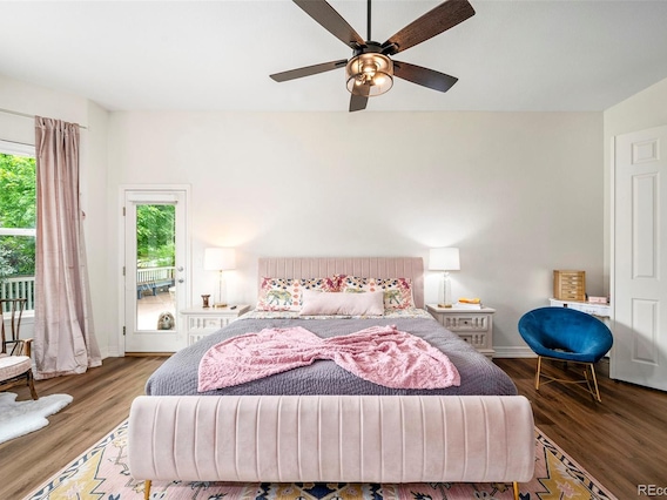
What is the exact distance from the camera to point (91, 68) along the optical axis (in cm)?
292

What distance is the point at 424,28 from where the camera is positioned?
5.44 ft

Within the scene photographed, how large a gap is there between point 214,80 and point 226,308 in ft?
7.83

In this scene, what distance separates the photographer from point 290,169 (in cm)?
375

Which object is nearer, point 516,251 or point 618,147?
point 618,147

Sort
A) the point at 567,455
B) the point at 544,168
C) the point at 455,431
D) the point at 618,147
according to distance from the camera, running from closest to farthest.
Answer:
the point at 455,431 → the point at 567,455 → the point at 618,147 → the point at 544,168

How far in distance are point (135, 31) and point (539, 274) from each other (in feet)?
15.3

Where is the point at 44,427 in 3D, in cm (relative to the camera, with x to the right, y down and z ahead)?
(-208, 128, 224)

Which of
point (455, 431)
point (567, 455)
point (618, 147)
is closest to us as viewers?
point (455, 431)

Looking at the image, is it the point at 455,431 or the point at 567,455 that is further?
the point at 567,455

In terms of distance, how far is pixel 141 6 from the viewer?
2.17 m

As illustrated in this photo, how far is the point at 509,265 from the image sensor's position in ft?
12.1

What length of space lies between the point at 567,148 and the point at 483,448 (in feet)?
12.3

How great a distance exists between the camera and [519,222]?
368 centimetres

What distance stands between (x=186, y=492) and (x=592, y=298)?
400 centimetres

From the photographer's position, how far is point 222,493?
165 centimetres

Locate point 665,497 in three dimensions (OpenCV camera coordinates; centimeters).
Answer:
(172, 128, 156)

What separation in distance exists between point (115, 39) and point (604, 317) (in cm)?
527

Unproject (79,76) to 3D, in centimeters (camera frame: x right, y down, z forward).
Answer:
(-250, -170, 306)

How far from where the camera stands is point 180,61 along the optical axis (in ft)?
9.08

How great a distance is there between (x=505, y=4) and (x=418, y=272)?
8.25 feet

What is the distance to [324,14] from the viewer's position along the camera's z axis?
157 centimetres
